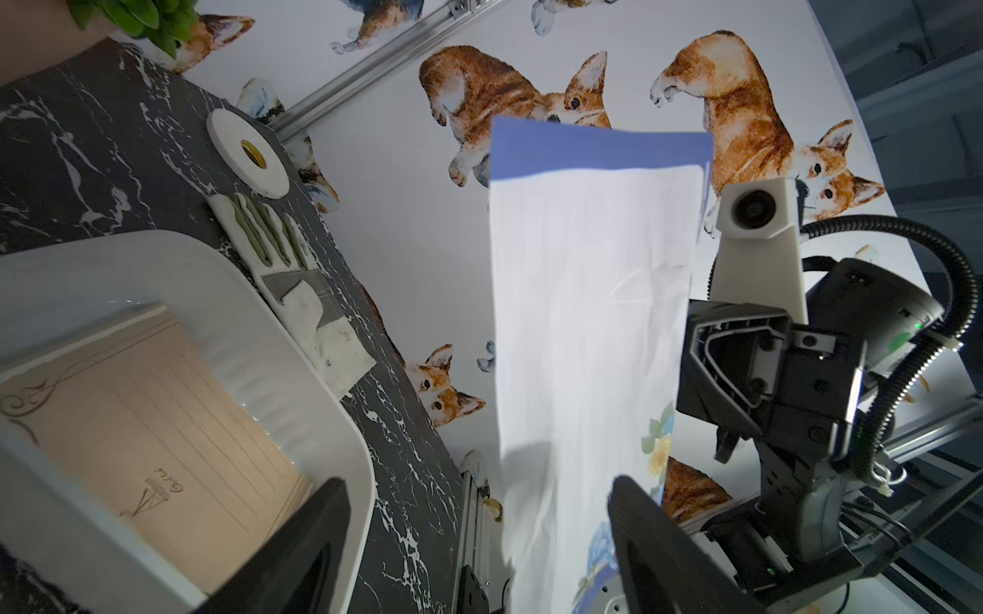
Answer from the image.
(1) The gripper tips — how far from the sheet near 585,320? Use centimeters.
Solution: 5.6
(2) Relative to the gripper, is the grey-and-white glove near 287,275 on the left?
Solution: yes
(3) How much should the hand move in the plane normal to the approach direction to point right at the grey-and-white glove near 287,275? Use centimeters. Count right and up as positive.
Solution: (-24.1, -8.1)
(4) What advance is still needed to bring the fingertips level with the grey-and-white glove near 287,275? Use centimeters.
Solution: 33.6
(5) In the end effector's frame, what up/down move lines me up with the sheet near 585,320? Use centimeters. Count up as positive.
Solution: 3.5
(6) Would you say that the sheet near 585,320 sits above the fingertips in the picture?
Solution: yes
